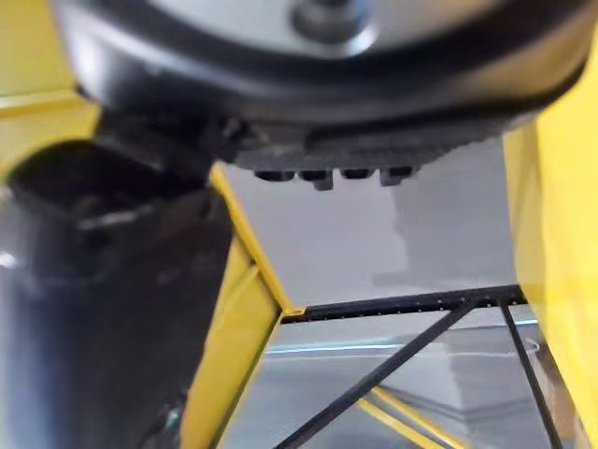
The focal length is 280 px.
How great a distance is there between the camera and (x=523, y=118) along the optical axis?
63mm

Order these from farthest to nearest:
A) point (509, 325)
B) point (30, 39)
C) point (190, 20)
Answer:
point (509, 325) > point (30, 39) > point (190, 20)

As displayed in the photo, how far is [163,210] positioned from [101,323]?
0.020 meters

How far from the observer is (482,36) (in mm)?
47

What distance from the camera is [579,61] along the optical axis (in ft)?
0.197

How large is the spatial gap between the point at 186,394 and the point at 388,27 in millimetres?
89

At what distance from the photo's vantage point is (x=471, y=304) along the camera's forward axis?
2.421 feet

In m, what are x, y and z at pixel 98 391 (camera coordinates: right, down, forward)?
(-0.036, 0.028, 0.049)

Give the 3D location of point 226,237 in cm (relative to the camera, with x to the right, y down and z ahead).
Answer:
(-1.8, 0.2, 6.6)

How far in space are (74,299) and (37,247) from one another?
1.1cm

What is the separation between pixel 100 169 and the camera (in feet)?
0.164

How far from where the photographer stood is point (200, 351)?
69 millimetres

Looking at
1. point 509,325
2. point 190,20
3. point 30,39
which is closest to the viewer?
point 190,20

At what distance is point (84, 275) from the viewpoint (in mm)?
44

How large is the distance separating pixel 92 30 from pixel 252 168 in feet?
0.129

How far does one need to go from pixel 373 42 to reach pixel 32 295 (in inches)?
2.83

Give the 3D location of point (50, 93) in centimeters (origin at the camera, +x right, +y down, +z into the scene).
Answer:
(-16.8, -9.1, 18.3)

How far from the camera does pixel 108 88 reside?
0.052 metres

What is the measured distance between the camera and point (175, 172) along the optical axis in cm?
5.6

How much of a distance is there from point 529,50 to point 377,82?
1.07 inches

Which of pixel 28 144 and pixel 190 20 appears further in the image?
pixel 28 144

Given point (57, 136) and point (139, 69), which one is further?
point (57, 136)

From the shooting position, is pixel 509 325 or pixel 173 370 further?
pixel 509 325
